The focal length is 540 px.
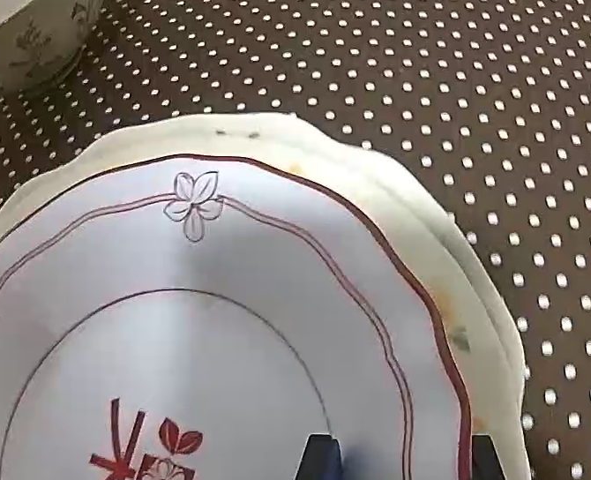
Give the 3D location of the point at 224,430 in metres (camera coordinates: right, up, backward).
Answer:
(-0.021, -0.051, -0.142)

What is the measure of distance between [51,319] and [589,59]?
0.840 feet

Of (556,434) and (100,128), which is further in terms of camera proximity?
(100,128)

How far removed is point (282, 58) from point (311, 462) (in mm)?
200

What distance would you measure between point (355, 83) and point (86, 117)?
5.30 inches

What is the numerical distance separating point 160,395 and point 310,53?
173 millimetres

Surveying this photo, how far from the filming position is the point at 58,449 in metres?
0.15

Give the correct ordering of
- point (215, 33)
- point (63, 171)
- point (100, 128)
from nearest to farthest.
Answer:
point (63, 171), point (100, 128), point (215, 33)

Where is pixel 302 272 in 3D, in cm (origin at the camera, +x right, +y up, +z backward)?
(0.2, -0.8, -14.4)

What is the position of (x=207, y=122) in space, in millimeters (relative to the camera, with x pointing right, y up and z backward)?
(-31, 41, -186)

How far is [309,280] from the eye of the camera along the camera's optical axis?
0.14m

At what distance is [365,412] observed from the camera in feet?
0.41

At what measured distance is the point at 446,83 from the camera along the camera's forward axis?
230 mm

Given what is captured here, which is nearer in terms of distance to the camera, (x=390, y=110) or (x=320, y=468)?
(x=320, y=468)

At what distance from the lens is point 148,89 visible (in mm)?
259

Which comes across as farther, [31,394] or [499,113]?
[499,113]

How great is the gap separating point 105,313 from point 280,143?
0.08 metres

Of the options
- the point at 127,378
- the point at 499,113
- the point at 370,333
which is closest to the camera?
the point at 370,333

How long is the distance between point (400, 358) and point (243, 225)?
0.06 m

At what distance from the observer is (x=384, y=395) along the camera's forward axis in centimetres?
12.3

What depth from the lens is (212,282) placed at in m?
0.16

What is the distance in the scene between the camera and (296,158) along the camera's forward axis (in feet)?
0.54

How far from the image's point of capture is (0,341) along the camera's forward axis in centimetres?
15.8
